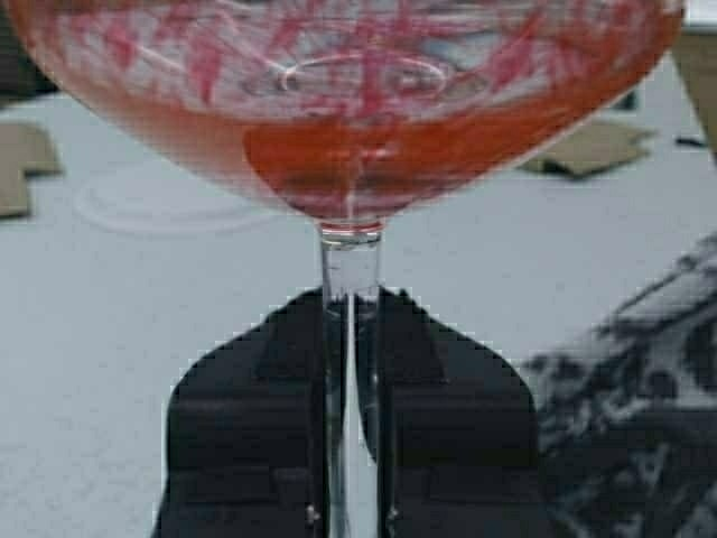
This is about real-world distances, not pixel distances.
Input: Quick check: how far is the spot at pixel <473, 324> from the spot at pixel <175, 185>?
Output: 35.1 cm
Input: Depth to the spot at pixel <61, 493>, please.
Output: About 33.0 cm.
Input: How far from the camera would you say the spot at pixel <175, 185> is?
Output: 69.3 cm.
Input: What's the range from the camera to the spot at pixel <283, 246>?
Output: That's 57.6 cm.
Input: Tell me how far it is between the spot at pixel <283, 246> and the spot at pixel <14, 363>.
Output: It comes to 21.9 cm.
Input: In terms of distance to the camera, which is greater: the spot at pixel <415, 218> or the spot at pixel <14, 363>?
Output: I think the spot at pixel <415, 218>.
